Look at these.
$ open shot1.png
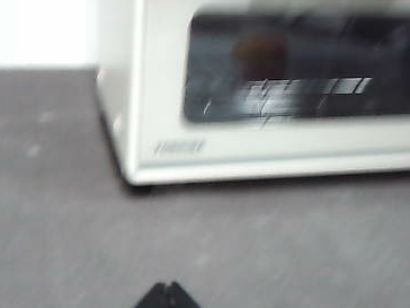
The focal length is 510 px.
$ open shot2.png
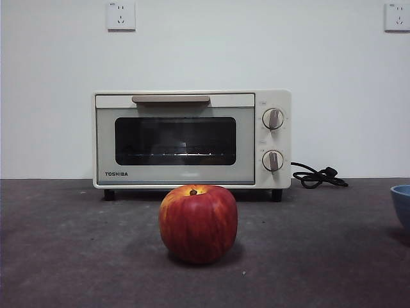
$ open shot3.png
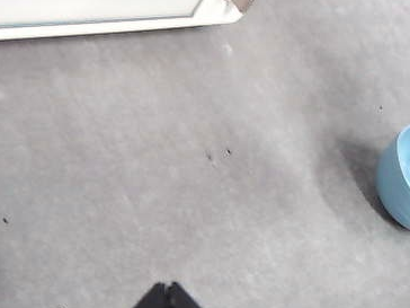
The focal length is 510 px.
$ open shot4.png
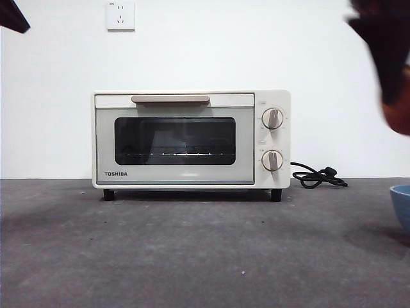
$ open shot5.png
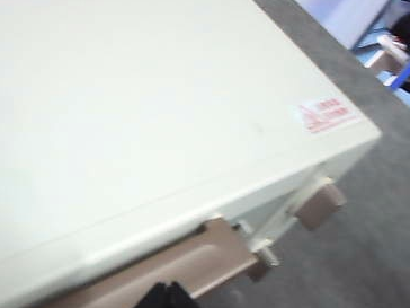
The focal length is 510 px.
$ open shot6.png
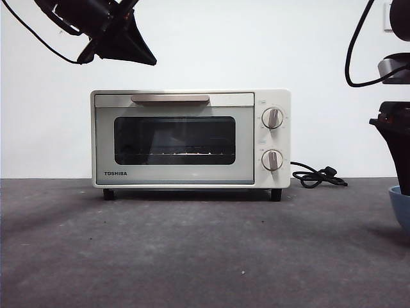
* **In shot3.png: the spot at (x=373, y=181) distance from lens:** 558 mm
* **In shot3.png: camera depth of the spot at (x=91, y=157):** 403 mm
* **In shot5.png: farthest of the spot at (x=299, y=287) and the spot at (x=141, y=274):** The spot at (x=299, y=287)
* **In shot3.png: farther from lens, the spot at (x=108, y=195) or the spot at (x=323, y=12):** The spot at (x=323, y=12)
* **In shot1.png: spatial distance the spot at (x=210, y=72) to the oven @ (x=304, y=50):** 74 mm
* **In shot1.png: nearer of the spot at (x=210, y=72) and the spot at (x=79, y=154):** The spot at (x=210, y=72)
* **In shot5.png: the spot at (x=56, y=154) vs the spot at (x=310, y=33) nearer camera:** The spot at (x=56, y=154)
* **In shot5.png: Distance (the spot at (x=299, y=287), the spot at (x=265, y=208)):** 245 mm
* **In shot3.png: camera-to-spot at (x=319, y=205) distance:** 502 mm
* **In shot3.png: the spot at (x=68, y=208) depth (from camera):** 371 mm
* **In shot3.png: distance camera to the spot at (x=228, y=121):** 497 mm
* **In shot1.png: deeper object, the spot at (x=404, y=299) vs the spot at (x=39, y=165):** The spot at (x=39, y=165)
